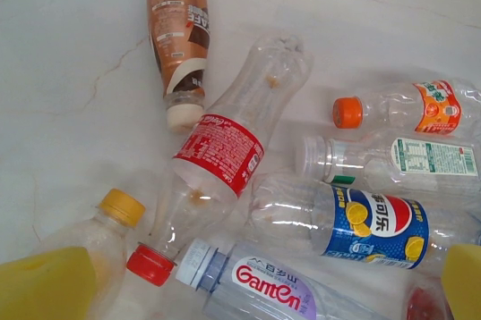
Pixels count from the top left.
The arm's lateral step to align the jaws with the yellow-capped bottle seen at (x=101, y=233) is 0.113 metres left.
The approach-axis offset between the TCP and the yellow-capped bottle seen at (x=101, y=233) is 0.118 metres.
